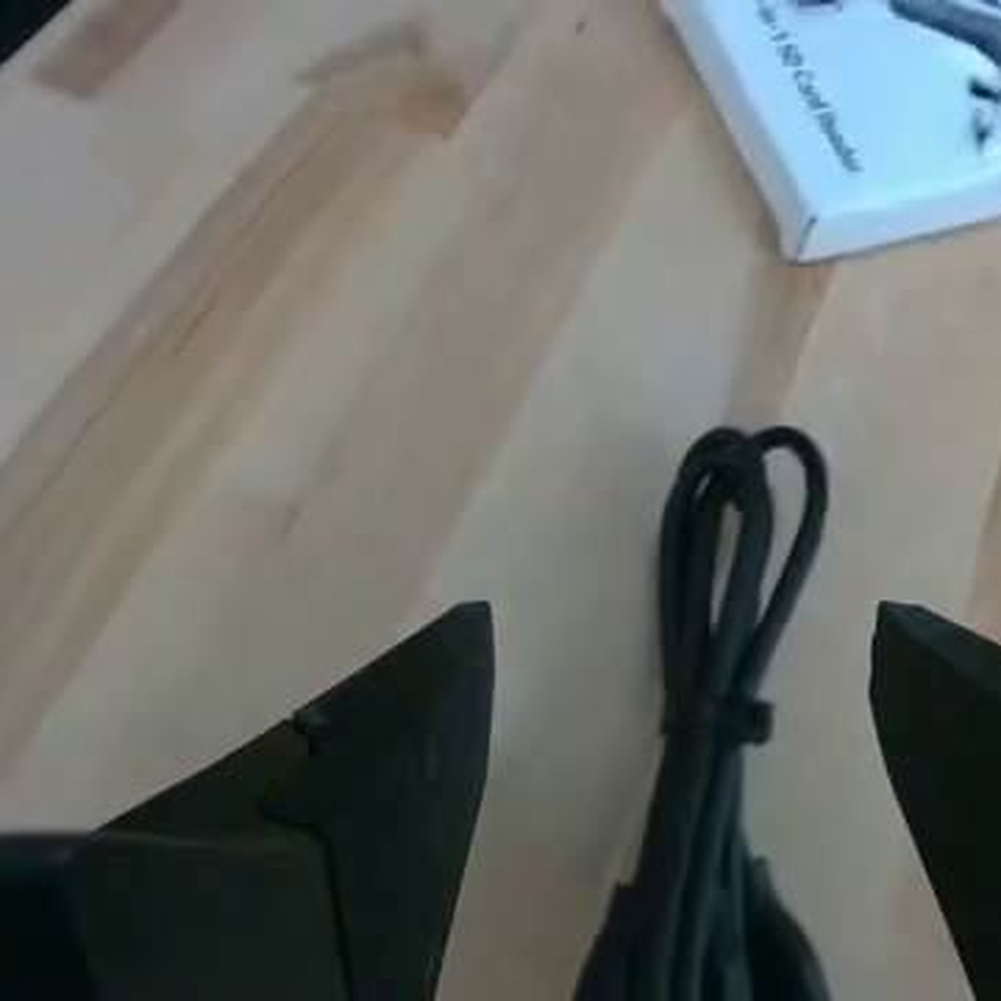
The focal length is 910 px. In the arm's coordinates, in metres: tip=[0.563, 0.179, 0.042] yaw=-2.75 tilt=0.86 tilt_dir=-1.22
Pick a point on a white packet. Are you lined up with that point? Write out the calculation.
White packet: pixel (955, 98)
Where the gripper would land, going straight down: (674, 727)
Offset right in the image ≈ 0.066 m
Offset up in the image ≈ 0.138 m
Image right, in the arm's axes = (cos(yaw), sin(yaw)) = (cos(-2.75), sin(-2.75)) = (-0.924, -0.382)
Image up, in the arm's axes = (-sin(yaw), cos(yaw)) = (0.382, -0.924)
Move = offset right × image right + offset up × image up = 0.066 × (-0.924, -0.382) + 0.138 × (0.382, -0.924) = (-0.008, -0.153) m
Target = tip + move = (0.563, 0.179) + (-0.008, -0.153) = (0.555, 0.026) m
Distance to move = √((-0.008)² + (-0.153)²) = 0.153 m
Lined up (within 0.02 m)? 0.153 ≥ 0.02, so no
